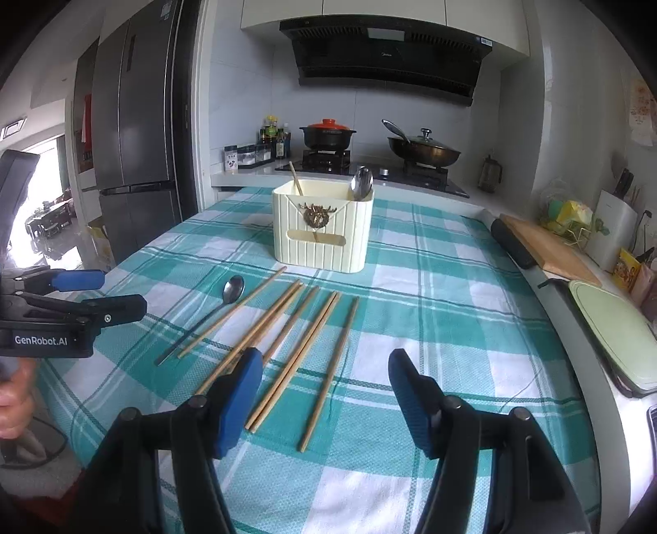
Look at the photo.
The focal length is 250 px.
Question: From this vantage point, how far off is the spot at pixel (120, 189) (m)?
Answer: 0.986 m

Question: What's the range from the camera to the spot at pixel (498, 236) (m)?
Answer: 0.568 m

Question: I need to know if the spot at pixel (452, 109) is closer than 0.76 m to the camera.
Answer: no

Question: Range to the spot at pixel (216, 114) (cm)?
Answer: 78.5 cm

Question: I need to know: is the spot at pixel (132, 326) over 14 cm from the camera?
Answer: yes

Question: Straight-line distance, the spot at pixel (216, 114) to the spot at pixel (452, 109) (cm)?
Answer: 114.5 cm

